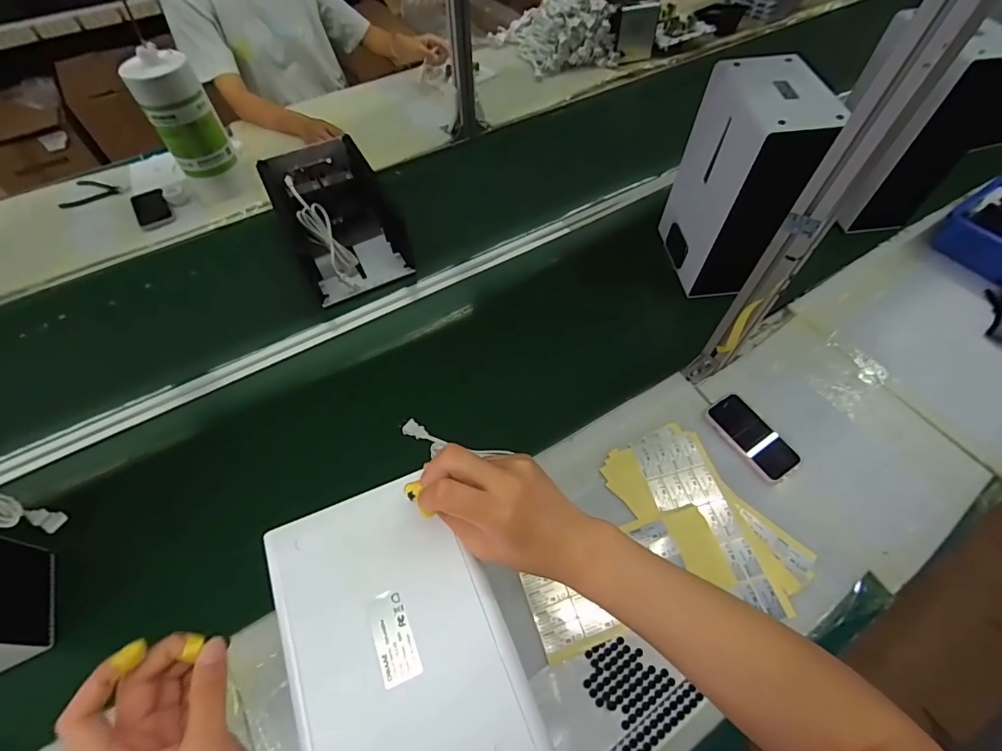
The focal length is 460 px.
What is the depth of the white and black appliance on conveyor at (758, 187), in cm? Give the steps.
Endpoints: (805, 61), (675, 271)
Physical span ~ 43.8 cm
Apparent span = sqrt((805 - 675)**2 + (271 - 61)**2) = 247 px
Depth = focal length * physical span / apparent span = 460 * 43.8 / 247 = 81.6 cm
